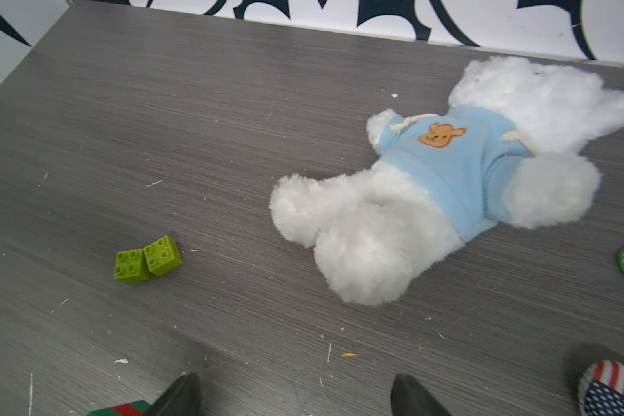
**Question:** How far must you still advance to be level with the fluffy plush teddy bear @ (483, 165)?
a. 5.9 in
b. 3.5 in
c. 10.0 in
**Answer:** a. 5.9 in

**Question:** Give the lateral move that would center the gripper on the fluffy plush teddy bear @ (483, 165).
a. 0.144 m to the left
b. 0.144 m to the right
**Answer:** b. 0.144 m to the right

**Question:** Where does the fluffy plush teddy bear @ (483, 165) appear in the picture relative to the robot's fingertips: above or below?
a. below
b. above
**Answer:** b. above

